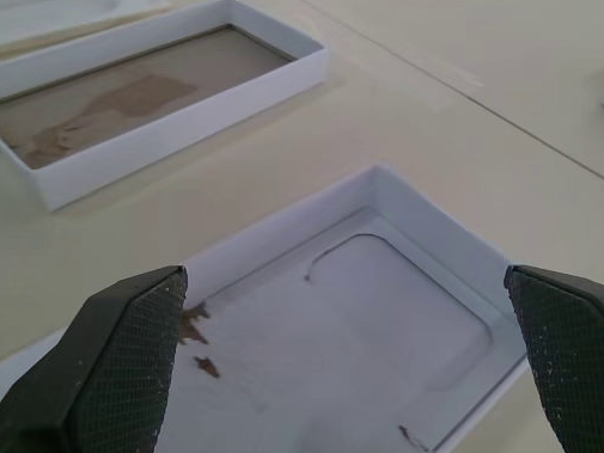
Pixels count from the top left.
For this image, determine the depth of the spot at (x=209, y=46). Around 32.2cm
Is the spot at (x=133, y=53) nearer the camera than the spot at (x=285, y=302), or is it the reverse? The spot at (x=285, y=302)
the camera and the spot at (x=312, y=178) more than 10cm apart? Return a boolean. True
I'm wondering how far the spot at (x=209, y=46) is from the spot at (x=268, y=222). Around 18.1cm
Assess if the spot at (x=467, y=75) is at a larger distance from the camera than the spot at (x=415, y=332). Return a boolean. True
